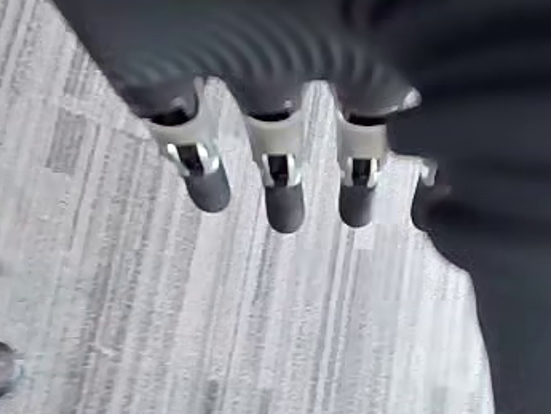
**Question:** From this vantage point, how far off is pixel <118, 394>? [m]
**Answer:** It's roughly 0.518 m from the lens.

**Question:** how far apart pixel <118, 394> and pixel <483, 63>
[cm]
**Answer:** About 54.8 cm, straight-line.

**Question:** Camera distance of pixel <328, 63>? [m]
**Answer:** Pixel <328, 63> sits about 0.090 m away.

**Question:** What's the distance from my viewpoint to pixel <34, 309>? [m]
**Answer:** Depth: 0.519 m.

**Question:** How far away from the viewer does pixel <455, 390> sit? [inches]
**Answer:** About 26.0 in.

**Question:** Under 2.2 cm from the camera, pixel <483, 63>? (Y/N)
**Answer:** N

